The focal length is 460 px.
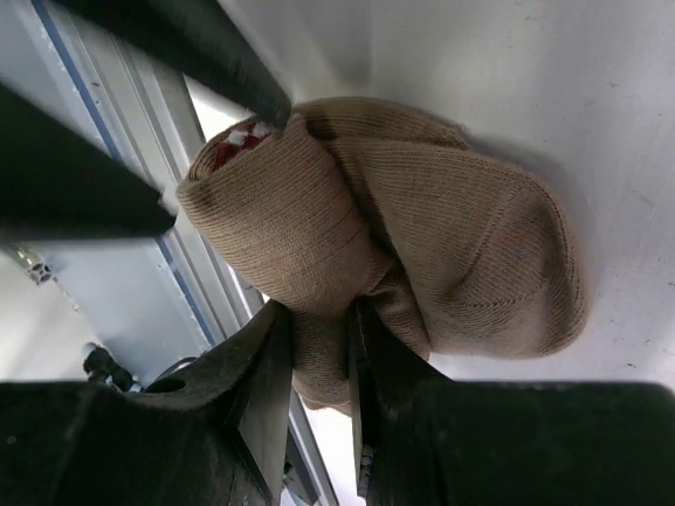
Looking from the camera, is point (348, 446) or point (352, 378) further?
point (348, 446)

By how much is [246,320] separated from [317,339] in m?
0.146

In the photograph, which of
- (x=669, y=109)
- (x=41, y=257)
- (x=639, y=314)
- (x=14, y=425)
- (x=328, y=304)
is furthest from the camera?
(x=41, y=257)

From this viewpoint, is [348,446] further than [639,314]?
Yes

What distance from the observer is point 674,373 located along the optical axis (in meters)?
0.109

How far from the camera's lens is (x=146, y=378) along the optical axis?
0.666 metres

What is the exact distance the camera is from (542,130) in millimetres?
93

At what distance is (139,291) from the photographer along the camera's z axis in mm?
381

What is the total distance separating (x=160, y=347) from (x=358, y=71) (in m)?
0.428

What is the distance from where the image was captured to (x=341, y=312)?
5.13 inches

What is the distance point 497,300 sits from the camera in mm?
108

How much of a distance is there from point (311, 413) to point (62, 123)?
0.254 m

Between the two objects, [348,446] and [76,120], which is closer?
[76,120]

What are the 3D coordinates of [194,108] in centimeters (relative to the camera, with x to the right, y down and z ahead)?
(-5.3, -5.4, 16.8)

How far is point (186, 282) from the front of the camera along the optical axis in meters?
0.291

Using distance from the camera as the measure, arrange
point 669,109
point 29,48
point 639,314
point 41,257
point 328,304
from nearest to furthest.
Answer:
point 669,109
point 639,314
point 328,304
point 29,48
point 41,257

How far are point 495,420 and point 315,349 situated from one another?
4.08 inches

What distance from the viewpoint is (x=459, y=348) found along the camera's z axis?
5.21 inches

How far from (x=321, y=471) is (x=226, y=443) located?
0.360m

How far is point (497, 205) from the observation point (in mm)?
99

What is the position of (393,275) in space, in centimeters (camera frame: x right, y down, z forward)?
(1.6, 0.6, 13.3)

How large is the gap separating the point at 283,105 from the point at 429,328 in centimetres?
7.9

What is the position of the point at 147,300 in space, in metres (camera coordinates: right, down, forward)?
(-0.157, 0.040, 0.382)
